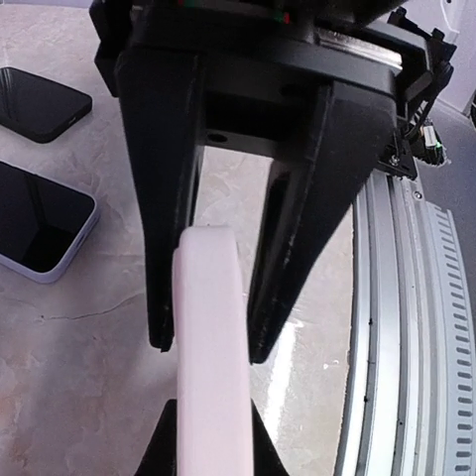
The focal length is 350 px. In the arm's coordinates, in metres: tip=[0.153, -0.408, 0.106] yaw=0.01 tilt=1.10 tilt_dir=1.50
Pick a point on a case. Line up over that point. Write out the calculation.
Case: pixel (207, 398)
Spot straight below the gripper: (207, 411)
Gap right in the image ≈ -0.007 m
Gap up in the image ≈ -0.003 m
Image right, in the arm's axes = (cos(yaw), sin(yaw)) = (cos(0.01), sin(0.01)) = (1.000, 0.010)
Image up, in the arm's axes = (-sin(yaw), cos(yaw)) = (-0.010, 1.000)
Move = gap right × image right + gap up × image up = -0.007 × (1.000, 0.010) + (-0.003) × (-0.010, 1.000) = (-0.007, -0.003) m
Target = tip + move = (0.153, -0.408) + (-0.007, -0.003) = (0.146, -0.411) m
Distance to move = √((-0.007)² + (-0.003)²) = 0.008 m
Lined up before the move (within 0.02 m)? 0.008 < 0.02, so yes
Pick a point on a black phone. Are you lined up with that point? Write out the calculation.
Black phone: pixel (25, 104)
Spot straight below the gripper: (207, 411)
Gap right in the image ≈ -0.164 m
Gap up in the image ≈ 0.272 m
Image right, in the arm's axes = (cos(yaw), sin(yaw)) = (cos(0.01), sin(0.01)) = (1.000, 0.010)
Image up, in the arm's axes = (-sin(yaw), cos(yaw)) = (-0.010, 1.000)
Move = gap right × image right + gap up × image up = -0.164 × (1.000, 0.010) + 0.272 × (-0.010, 1.000) = (-0.167, 0.270) m
Target = tip + move = (0.153, -0.408) + (-0.167, 0.270) = (-0.014, -0.138) m
Distance to move = √((-0.167)² + 0.270²) = 0.317 m
Lined up (within 0.02 m)? 0.317 ≥ 0.02, so no
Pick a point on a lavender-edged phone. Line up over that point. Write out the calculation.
Lavender-edged phone: pixel (5, 212)
Spot straight below the gripper: (207, 411)
Gap right in the image ≈ -0.132 m
Gap up in the image ≈ 0.135 m
Image right, in the arm's axes = (cos(yaw), sin(yaw)) = (cos(0.01), sin(0.01)) = (1.000, 0.010)
Image up, in the arm's axes = (-sin(yaw), cos(yaw)) = (-0.010, 1.000)
Move = gap right × image right + gap up × image up = -0.132 × (1.000, 0.010) + 0.135 × (-0.010, 1.000) = (-0.133, 0.134) m
Target = tip + move = (0.153, -0.408) + (-0.133, 0.134) = (0.020, -0.274) m
Distance to move = √((-0.133)² + 0.134²) = 0.189 m
Lined up before the move (within 0.02 m)? 0.189 ≥ 0.02, so no
